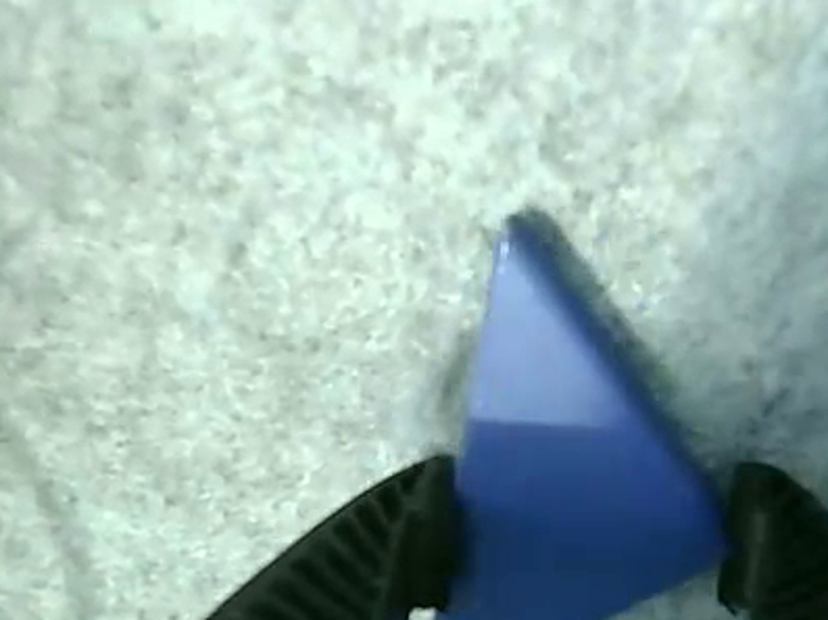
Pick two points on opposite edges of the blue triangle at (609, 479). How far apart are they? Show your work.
Real span ≈ 3.0 cm
Edges: (462, 457), (714, 496)
Apparent span = sqrt((714 - 462)^2 + (496 - 457)^2) = 255 px
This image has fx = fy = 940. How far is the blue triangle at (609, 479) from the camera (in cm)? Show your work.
Distance from the camera = focal length * real span / apparent span = 940 * 3.0 / 255 = 11.1 cm
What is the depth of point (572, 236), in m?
0.109
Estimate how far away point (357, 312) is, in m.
0.113
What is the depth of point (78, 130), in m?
0.107
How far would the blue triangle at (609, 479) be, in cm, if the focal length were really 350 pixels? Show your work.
Distance from the camera = focal length * real span / apparent span = 350 * 3.0 / 255 = 4.1 cm
